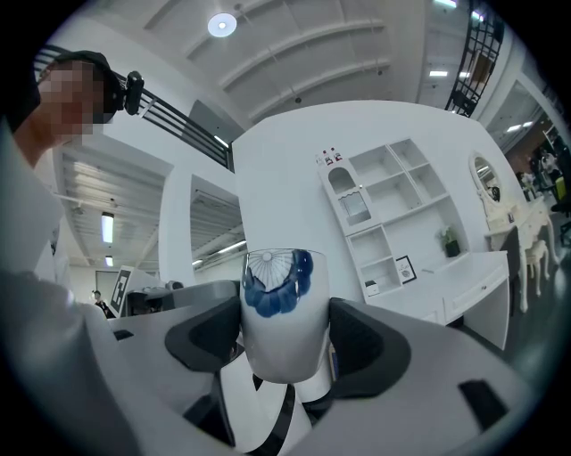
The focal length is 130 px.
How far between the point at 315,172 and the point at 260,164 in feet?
2.915

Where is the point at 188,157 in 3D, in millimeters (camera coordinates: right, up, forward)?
(-1122, 827, 1248)

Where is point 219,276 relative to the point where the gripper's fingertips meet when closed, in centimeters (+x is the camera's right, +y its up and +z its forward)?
(-218.5, -155.6, 397.5)

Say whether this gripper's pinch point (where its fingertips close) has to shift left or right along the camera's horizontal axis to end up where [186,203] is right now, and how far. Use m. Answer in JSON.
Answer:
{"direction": "left", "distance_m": 0.929}

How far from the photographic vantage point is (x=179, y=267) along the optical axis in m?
0.841

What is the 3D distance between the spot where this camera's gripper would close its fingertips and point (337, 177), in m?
1.200

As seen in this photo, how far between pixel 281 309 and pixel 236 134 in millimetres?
4266

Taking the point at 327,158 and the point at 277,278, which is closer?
the point at 277,278

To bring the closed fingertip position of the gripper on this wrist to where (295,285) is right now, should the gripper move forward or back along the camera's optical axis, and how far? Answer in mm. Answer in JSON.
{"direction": "back", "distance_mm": 19}

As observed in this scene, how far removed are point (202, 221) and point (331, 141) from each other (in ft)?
9.089

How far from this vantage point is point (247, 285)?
0.310 ft

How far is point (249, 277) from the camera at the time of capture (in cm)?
9.5

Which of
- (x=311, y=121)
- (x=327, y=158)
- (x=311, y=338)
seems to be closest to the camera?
(x=311, y=338)

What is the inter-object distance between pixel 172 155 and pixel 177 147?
16.9cm

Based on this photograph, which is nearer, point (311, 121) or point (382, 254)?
point (382, 254)

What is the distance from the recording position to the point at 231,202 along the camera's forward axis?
79.48 inches

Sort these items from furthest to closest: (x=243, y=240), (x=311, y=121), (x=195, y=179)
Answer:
(x=243, y=240) → (x=311, y=121) → (x=195, y=179)

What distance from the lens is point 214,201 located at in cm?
205.7

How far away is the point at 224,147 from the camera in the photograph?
2349 millimetres

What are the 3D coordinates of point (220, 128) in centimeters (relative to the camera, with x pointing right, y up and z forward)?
(-169.9, 262.3, 284.1)

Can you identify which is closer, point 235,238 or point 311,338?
point 311,338

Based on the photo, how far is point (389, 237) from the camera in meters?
1.031

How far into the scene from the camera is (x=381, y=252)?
1.040m

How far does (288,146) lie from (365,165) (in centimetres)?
103.8

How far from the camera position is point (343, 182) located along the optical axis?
1.063 m

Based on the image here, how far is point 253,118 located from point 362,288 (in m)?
4.938

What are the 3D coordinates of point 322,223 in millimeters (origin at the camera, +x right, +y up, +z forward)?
(370, 45, 1319)
